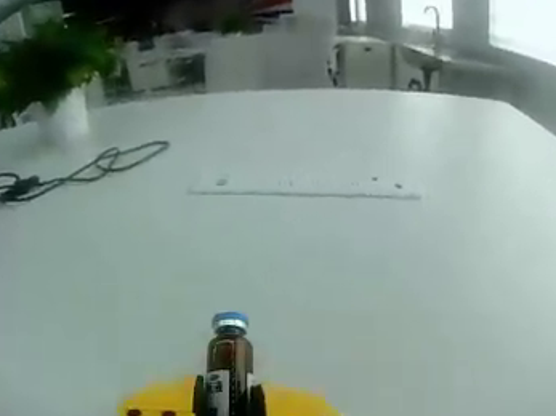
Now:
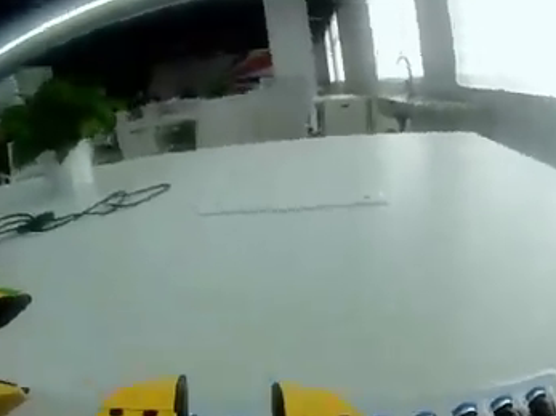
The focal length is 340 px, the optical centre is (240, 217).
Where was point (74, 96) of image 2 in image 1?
[63, 44]
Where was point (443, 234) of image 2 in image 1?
[481, 256]
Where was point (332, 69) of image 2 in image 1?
[354, 8]
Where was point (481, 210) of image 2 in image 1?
[523, 222]
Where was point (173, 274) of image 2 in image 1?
[155, 285]
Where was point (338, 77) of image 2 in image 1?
[360, 17]
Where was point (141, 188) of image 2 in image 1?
[137, 145]
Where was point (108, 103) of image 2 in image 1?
[101, 48]
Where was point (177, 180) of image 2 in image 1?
[176, 137]
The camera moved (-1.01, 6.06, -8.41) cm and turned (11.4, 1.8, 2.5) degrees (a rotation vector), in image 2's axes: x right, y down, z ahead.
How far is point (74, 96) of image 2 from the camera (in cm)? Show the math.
Same point in image 1: (63, 44)
Lens distortion: too large to triangulate
Depth by eye ≈ 73.9 cm
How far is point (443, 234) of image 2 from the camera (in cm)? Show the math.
Same point in image 1: (481, 256)
Lens distortion: too large to triangulate
Depth by eye ≈ 34.6 cm
